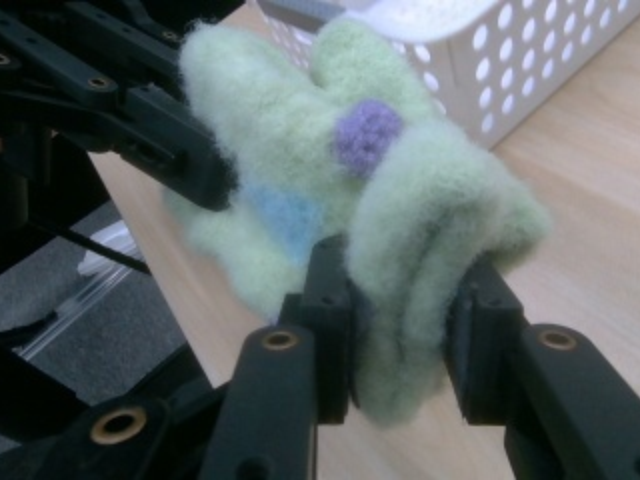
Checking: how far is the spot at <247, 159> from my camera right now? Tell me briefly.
From where the picture was taken, the spot at <247, 159> is about 9.5cm away.
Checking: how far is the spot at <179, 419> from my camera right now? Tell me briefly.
From where the picture was taken, the spot at <179, 419> is about 6.2cm away.
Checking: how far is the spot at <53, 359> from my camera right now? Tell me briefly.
From where the picture was taken, the spot at <53, 359> is about 125.2cm away.
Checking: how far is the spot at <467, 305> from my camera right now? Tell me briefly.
From where the picture was taken, the spot at <467, 305> is about 7.4cm away.
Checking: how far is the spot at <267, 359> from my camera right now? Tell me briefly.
From where the picture was taken, the spot at <267, 359> is about 6.3cm away.
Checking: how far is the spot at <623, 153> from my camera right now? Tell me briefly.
From where the picture was taken, the spot at <623, 153> is about 19.2cm away.
